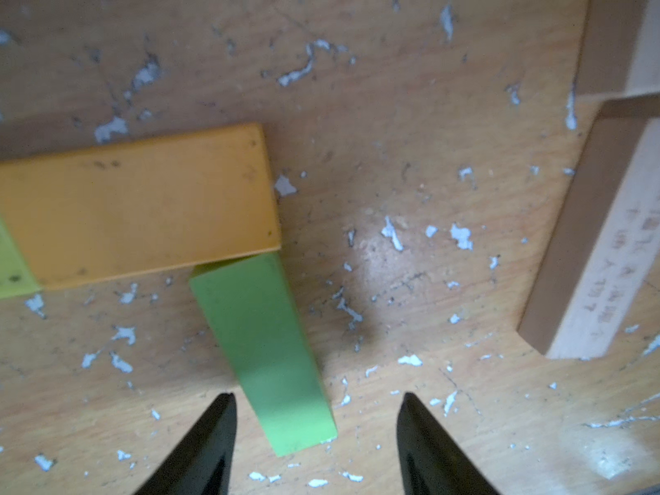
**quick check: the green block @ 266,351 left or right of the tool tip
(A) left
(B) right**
(A)

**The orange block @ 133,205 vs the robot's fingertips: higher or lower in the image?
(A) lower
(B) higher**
(B)

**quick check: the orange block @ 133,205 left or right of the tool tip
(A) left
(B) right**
(A)

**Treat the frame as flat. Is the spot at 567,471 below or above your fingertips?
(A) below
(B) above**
(A)

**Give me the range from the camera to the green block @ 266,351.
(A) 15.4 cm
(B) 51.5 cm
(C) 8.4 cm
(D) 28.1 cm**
(C)

